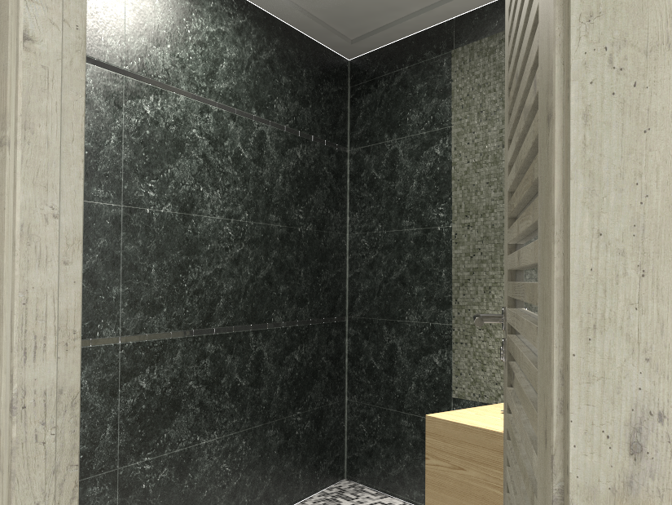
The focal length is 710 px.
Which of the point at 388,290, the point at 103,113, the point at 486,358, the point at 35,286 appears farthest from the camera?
the point at 388,290

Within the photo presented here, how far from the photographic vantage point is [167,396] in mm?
3344

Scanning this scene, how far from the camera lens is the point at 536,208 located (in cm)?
107

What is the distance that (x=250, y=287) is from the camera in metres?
3.88

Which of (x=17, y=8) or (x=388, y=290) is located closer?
(x=17, y=8)

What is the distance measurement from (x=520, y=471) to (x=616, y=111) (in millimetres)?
831

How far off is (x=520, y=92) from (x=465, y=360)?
2617 millimetres

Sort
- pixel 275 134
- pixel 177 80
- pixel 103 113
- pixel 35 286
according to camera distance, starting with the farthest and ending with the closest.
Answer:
pixel 275 134
pixel 177 80
pixel 103 113
pixel 35 286

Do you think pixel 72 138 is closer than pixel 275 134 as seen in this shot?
Yes

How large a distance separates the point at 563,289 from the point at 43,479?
119cm

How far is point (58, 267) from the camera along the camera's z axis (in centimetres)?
153

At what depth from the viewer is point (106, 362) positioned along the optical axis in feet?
10.0

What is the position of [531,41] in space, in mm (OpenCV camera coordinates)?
(344, -372, 1227)

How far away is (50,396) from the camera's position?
4.97ft

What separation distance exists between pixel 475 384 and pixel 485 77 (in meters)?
1.64

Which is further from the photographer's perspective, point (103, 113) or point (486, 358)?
point (486, 358)

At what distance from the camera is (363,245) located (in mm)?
4644

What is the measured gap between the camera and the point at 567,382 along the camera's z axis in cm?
73

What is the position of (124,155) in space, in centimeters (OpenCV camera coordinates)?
(-88, -41, 315)

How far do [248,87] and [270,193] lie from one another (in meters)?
0.58

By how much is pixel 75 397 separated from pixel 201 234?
6.64 ft

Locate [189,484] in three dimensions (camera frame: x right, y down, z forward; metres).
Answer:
(-0.69, 1.09, 3.46)

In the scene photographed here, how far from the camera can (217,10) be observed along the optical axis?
3686 mm
